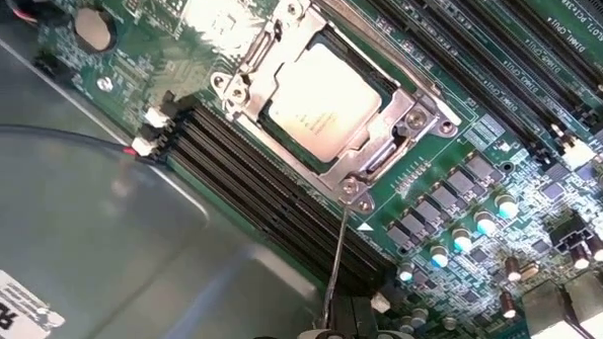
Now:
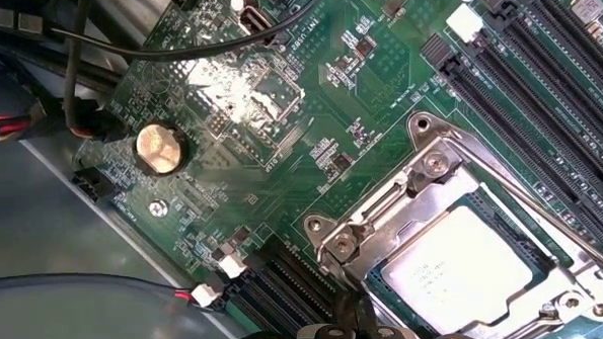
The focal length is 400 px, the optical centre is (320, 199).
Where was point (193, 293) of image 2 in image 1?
[133, 145]
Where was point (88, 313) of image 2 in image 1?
[49, 154]
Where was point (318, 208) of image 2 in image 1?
[220, 66]
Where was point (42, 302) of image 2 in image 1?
[11, 143]
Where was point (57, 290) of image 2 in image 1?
[23, 138]
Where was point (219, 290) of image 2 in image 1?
[151, 140]
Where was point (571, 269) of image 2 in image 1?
[415, 94]
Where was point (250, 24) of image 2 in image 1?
out of view
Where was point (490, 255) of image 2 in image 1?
[346, 86]
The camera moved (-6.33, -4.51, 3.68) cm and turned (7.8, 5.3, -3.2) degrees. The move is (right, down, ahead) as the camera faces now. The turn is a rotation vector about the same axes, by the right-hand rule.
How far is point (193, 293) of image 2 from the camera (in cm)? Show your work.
Match in image 1: (133, 145)
Lens distortion: small
Corrected for the turn = (133, 145) rotated by (-7.8, -5.3, 3.2) degrees = (90, 187)
Disparity in y = 187 - 293 = -106 px
Pixels from centre = 187 - 199 = -12 px
Depth = (focal length · move down - pixels from centre · move ahead) / disparity = (400 · (-4.51) - (-12) · 3.68) / (-106) = (-1804 - (-44.16)) / (-106) = -1759.84 / (-106) = 16.6 cm
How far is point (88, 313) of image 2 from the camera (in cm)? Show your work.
Match in image 1: (49, 154)
Lens distortion: small
Corrected for the turn = (49, 154) rotated by (-7.8, -5.3, 3.2) degrees = (-4, 190)
Disparity in y = 190 - 313 = -123 px
Pixels from centre = 190 - 199 = -9 px
Depth = (focal length · move down - pixels from centre · move ahead) / disparity = (400 · (-4.51) - (-9) · 3.68) / (-123) = (-1804 - (-33.12)) / (-123) = -1770.88 / (-123) = 14.4 cm
